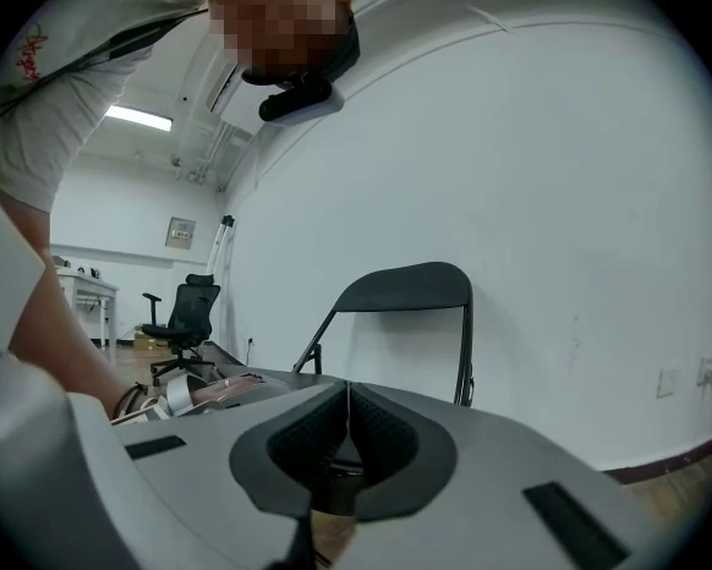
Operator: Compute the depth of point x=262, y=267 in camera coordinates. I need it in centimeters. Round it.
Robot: approx. 154 centimeters
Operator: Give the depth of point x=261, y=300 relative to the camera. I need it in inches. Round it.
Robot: approx. 58 inches
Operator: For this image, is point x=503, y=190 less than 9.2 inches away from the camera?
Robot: nope
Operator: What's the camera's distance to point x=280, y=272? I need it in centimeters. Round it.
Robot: approx. 130 centimeters
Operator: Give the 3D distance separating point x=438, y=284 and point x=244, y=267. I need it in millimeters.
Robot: approx. 2065 millimeters
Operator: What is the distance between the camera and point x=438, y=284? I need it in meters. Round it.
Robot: approx. 0.44 meters
